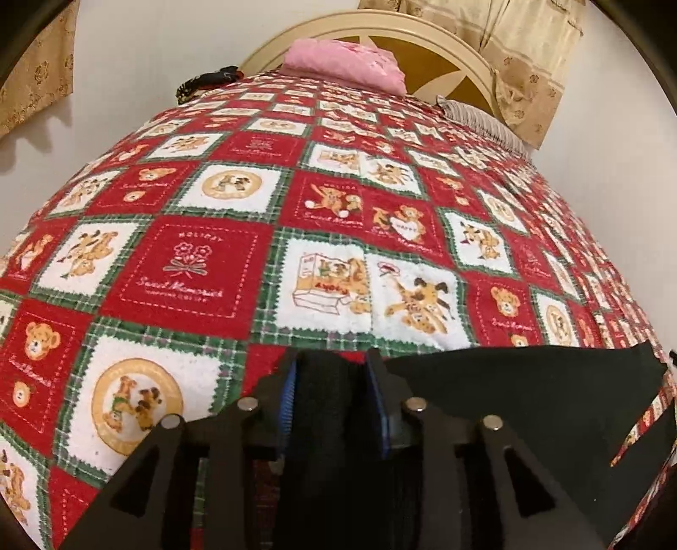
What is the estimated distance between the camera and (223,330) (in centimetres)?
12.5

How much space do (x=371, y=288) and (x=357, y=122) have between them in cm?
42.3

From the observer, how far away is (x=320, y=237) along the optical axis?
18.7 centimetres

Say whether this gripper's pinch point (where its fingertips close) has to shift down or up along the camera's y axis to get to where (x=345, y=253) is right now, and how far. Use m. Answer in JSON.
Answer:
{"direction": "up", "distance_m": 0.060}

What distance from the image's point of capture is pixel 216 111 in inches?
14.02

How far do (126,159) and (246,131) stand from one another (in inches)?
6.67

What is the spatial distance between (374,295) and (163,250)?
144mm

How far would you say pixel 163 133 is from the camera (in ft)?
0.90

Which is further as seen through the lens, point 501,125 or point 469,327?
point 501,125

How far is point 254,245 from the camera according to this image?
0.17m

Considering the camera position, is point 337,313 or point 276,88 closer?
point 337,313

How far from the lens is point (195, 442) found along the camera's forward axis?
60mm

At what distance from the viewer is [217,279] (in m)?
0.14

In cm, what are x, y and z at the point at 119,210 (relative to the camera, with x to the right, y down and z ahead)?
(-18.1, -6.7, 16.0)

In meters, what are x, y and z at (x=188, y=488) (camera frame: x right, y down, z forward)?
(-0.039, 0.055, 0.048)

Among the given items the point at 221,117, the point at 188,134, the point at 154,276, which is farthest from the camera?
the point at 221,117

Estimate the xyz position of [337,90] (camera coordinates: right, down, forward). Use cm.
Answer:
(2.5, -67.9, 69.7)

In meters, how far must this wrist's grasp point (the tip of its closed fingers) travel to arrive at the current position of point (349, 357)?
0.01

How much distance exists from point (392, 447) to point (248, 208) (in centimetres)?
18.6

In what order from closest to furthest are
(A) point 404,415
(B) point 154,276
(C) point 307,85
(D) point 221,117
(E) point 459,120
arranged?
(A) point 404,415 → (B) point 154,276 → (D) point 221,117 → (C) point 307,85 → (E) point 459,120

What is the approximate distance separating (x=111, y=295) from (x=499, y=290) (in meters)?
0.29

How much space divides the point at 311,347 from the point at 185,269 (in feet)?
0.29

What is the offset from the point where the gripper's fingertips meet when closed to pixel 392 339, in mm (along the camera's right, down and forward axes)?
(37, -6, 16)

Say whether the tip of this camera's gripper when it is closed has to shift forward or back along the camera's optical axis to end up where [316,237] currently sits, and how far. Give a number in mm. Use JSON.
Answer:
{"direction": "forward", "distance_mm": 55}

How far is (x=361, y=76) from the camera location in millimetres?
816

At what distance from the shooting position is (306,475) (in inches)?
3.21

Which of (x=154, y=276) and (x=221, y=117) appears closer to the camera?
(x=154, y=276)
